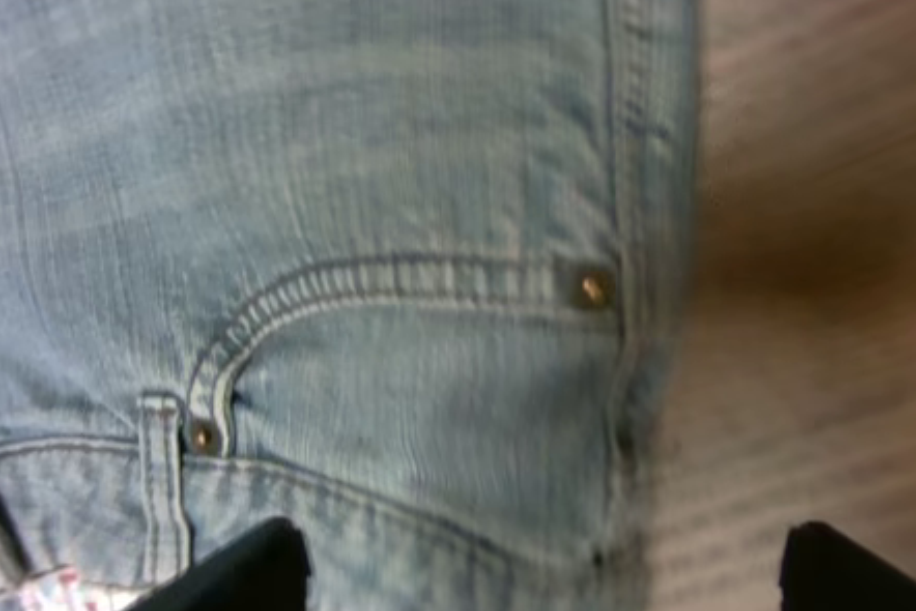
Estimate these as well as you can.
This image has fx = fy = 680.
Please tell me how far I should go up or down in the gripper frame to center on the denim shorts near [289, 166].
up 4 centimeters
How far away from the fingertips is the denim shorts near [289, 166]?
10 centimeters
